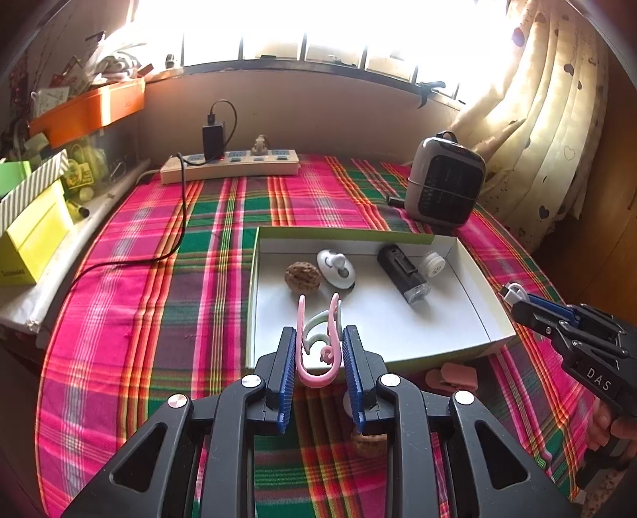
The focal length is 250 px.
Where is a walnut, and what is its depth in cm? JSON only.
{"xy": [303, 277], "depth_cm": 21.1}
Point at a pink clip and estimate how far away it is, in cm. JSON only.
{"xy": [317, 382], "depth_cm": 10.3}
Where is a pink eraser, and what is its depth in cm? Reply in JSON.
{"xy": [452, 377], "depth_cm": 15.7}
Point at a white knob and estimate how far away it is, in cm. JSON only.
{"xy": [337, 269], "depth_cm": 22.5}
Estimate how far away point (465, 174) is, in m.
0.287
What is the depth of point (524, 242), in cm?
70.5
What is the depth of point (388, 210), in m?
0.363
